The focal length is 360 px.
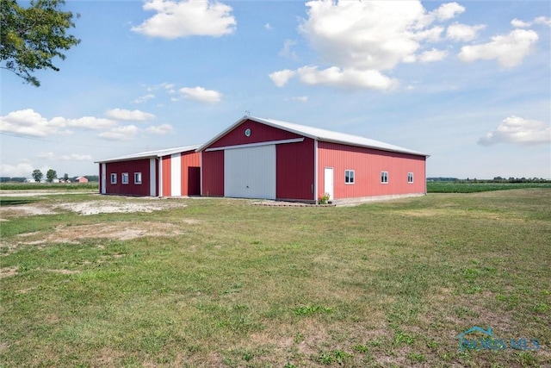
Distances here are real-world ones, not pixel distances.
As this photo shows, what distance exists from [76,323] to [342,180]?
70.4 feet

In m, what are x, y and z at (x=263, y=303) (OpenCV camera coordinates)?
(-0.16, 1.64, 4.93)

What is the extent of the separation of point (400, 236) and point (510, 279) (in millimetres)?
4318

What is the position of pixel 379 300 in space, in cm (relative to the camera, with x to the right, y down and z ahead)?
(146, 163, 506)

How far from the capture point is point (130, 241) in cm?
910

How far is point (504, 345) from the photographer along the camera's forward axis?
3.79 metres

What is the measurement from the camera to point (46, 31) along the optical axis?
65.6 feet

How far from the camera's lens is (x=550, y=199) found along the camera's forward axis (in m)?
25.4

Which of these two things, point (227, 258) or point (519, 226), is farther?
point (519, 226)

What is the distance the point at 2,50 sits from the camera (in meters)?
19.9

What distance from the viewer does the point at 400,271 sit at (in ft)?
21.6

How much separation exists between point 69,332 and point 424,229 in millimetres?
10369

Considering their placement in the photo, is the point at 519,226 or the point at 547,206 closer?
the point at 519,226

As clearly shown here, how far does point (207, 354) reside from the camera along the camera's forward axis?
11.8ft

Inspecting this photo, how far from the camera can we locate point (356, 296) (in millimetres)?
5211

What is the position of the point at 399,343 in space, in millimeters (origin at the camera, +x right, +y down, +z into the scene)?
(1299, 1674, 3793)

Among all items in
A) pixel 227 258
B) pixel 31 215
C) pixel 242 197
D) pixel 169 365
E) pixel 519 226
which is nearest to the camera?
pixel 169 365

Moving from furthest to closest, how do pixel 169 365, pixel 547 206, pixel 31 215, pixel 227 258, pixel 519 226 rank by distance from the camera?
pixel 547 206, pixel 31 215, pixel 519 226, pixel 227 258, pixel 169 365

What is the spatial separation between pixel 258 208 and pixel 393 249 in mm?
11104

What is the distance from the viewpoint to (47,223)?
12.8 meters

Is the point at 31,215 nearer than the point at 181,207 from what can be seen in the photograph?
Yes

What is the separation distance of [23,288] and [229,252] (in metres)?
3.80

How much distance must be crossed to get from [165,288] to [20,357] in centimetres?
224
